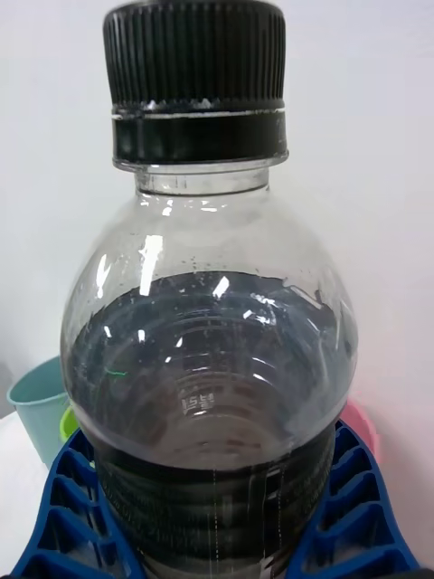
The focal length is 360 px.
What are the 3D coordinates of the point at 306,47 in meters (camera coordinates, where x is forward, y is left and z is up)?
(0.249, -0.066, 0.174)

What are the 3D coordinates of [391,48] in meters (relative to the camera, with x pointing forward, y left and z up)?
(0.220, -0.111, 0.153)

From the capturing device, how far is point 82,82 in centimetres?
40.7

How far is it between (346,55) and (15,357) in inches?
39.75

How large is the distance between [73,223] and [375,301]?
1.419 feet

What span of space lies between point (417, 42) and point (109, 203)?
35.4 cm

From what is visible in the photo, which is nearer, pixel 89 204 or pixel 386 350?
pixel 386 350

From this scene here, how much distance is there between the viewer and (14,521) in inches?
22.23

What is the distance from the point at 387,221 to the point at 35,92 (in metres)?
0.475

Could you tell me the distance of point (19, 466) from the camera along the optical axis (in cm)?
70.0

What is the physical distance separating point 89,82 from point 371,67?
0.311 metres

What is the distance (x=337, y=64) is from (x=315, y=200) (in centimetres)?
9.3

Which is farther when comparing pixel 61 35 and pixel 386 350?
pixel 61 35

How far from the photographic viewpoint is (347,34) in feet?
0.759

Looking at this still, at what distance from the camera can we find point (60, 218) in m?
0.548

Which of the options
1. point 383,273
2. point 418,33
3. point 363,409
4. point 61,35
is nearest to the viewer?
point 418,33

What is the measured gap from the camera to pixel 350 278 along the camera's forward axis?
28.6cm

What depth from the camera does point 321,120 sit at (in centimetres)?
25.9

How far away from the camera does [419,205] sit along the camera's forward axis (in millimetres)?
238

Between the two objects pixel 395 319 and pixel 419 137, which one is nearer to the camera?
pixel 419 137

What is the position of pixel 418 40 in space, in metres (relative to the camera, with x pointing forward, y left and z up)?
(0.210, -0.122, 0.151)

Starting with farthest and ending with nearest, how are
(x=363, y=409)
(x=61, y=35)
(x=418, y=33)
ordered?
(x=61, y=35), (x=363, y=409), (x=418, y=33)

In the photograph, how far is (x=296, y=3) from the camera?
244mm
